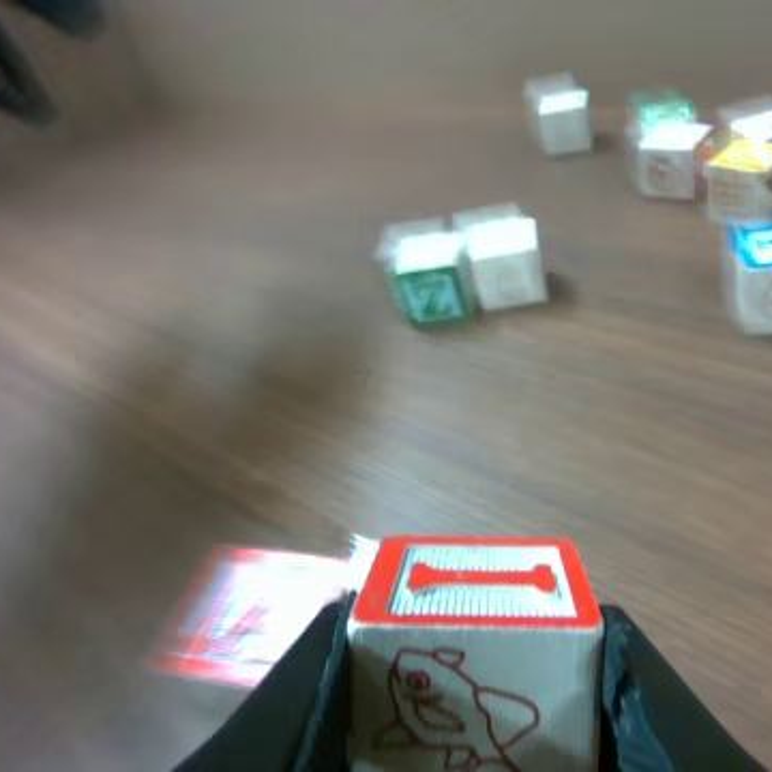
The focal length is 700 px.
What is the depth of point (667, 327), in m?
0.285
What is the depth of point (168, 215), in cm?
52.9
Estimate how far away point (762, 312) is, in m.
0.261
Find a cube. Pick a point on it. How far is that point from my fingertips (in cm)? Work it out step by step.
Where the fingertips would meet: at (478, 640), depth ≈ 9.5 cm
Cube: at (474, 620), depth ≈ 8.2 cm
Forward = object depth − fingertip depth = 8.2 − 9.5 = -1.3 cm
Right of the fingertips ≈ 0.0 cm
Down from the fingertips ≈ -0.7 cm
Total distance = √(forward² + right² + down²) = √((-1.3)² + 0.0² + (-0.7)²) = 1.5 cm
